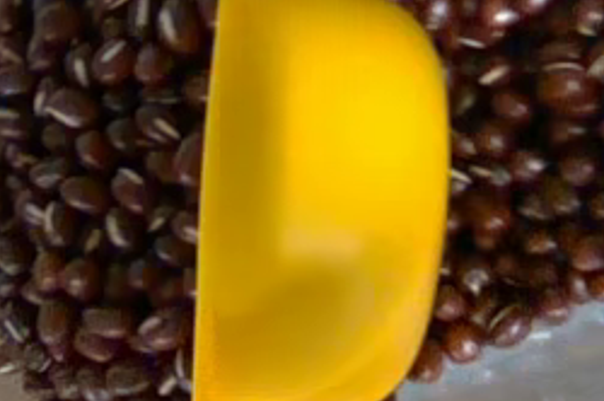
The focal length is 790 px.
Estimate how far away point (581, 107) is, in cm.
10.3
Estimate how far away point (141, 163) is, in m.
0.126
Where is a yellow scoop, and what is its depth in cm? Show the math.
Location: (324, 134)
Endpoints: (199, 268), (436, 282)
Size in the image = √((436 - 199)² + (282 - 268)²) = 237 px
True size ≈ 3.1 cm
Distance = focal length × true size / size in the image = 790 × 3.1 / 237 = 10.3 cm
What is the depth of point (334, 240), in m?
0.098
